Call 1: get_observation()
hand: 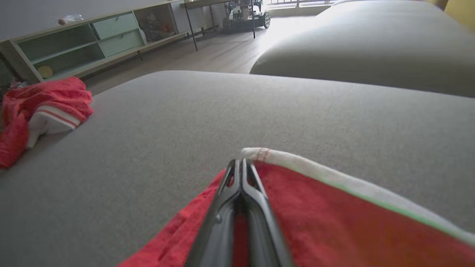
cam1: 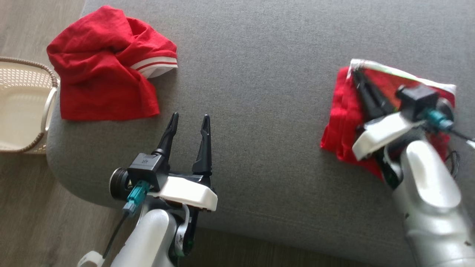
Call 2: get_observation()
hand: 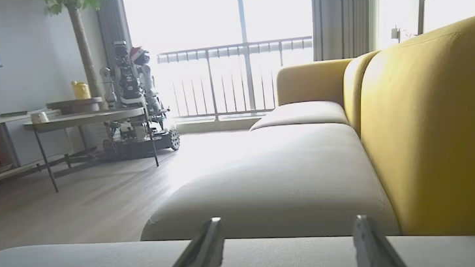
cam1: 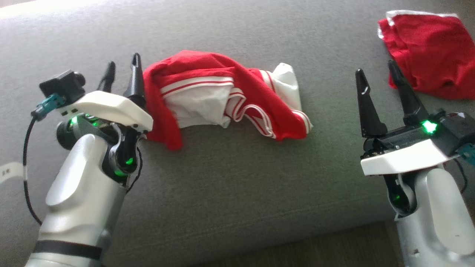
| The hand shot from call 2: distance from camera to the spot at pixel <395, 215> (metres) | 0.63 |
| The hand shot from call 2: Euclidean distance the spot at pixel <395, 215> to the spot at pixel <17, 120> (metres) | 2.74 |
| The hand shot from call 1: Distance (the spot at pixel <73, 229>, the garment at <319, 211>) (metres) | 0.17 |
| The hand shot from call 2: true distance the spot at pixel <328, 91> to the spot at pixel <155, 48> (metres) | 2.50 |
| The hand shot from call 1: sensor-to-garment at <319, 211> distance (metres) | 0.10 |
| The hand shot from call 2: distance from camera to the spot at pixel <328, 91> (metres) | 2.83 |
